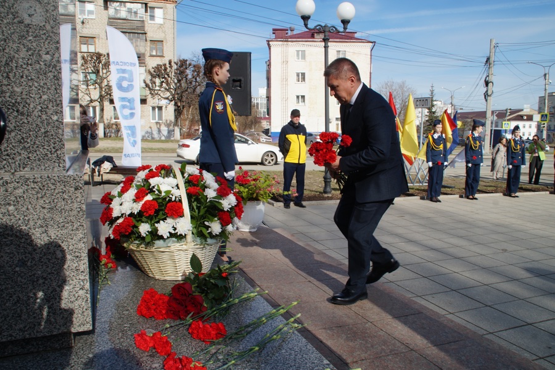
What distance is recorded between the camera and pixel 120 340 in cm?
265

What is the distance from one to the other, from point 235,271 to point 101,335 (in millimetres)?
1371

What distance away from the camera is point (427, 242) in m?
7.03

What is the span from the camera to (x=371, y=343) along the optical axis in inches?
119

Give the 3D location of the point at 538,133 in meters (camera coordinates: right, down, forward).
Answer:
(37.42, -7.38, 65.81)

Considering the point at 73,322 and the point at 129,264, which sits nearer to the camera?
the point at 73,322

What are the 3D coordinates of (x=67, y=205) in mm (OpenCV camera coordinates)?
(-1150, 113, 2516)

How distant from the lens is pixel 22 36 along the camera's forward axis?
248 cm

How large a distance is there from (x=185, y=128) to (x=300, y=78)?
15157 mm

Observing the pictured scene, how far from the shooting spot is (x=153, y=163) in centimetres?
1989

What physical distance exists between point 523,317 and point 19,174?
4.15 meters

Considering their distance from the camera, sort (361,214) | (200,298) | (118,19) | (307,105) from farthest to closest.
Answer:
(307,105) → (118,19) → (361,214) → (200,298)

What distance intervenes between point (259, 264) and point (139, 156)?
25.6ft

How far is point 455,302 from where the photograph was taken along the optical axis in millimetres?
4430

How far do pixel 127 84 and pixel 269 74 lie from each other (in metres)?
50.1

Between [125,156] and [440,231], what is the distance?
767 cm

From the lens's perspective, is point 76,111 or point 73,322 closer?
point 73,322

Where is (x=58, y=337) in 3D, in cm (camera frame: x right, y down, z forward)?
(-123, 86, 259)

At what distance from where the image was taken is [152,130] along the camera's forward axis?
48.3 metres

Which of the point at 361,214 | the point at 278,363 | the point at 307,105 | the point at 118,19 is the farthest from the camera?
the point at 307,105

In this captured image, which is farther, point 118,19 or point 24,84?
point 118,19

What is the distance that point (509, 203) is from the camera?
455 inches

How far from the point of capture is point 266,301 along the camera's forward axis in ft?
11.5
